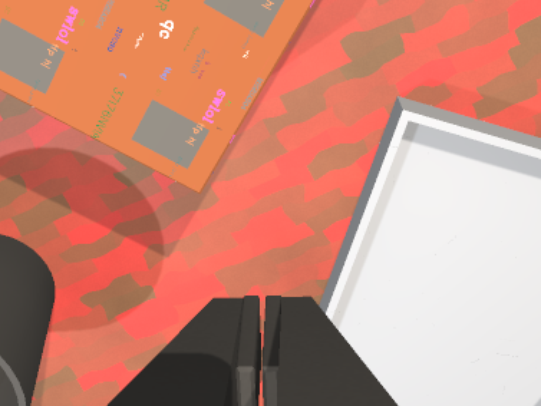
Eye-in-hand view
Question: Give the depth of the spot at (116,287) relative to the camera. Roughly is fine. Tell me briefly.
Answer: Estimated at 39 cm.

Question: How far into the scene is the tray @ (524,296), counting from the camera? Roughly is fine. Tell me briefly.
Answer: Approximately 39 cm.

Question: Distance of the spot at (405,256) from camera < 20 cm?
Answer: No.

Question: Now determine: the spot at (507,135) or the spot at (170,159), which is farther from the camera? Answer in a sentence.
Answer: The spot at (507,135) is further away.

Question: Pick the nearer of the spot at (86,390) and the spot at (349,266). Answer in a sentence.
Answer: The spot at (349,266) is closest.

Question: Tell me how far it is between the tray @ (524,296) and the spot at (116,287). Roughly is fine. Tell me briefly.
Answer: ~21 cm

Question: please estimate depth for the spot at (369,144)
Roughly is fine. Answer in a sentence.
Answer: I'd estimate 36 cm.

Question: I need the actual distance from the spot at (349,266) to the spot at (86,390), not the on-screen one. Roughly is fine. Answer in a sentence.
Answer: My estimate is 17 cm.

